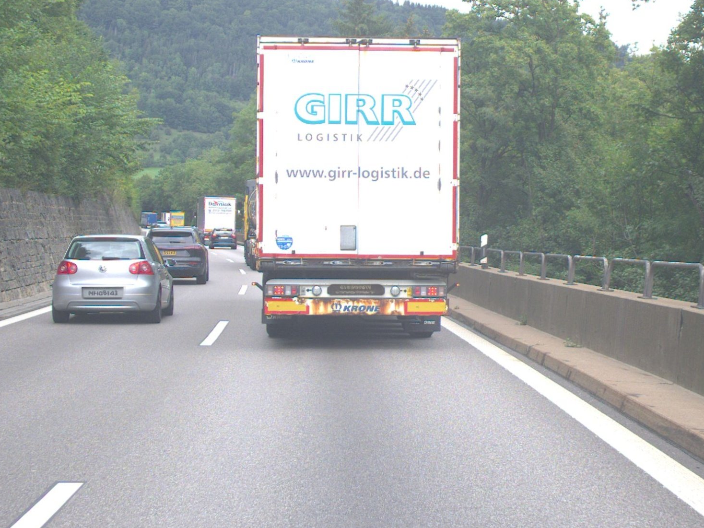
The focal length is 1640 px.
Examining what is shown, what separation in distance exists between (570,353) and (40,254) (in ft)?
66.5

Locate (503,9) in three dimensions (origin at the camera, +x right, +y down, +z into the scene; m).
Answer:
(4.90, -8.15, 53.03)

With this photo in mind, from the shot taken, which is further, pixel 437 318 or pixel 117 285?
pixel 117 285

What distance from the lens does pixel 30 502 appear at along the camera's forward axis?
9247mm

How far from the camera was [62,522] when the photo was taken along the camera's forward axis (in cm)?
858

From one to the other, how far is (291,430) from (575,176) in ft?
129

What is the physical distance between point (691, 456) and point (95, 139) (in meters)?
38.1

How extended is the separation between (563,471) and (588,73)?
4441cm

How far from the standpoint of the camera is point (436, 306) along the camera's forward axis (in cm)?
2022

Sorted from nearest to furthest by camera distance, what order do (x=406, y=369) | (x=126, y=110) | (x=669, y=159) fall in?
(x=406, y=369), (x=669, y=159), (x=126, y=110)

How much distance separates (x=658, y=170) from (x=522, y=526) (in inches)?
1331

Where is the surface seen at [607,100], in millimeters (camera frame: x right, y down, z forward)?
(9827, -6229, 63047)

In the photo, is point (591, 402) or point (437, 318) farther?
point (437, 318)

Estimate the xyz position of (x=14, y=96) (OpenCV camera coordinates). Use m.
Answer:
(-6.80, -3.35, 33.14)

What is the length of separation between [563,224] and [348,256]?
32.6 meters

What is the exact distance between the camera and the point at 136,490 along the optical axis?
962cm

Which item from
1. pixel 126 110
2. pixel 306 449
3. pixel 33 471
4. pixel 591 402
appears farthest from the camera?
pixel 126 110

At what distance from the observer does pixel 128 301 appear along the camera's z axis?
1001 inches

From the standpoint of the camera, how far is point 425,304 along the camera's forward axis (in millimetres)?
20194

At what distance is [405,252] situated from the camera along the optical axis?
20019 mm

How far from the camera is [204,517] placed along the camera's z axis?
28.5 feet

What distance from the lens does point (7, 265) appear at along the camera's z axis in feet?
106

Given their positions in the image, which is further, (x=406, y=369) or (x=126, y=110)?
(x=126, y=110)
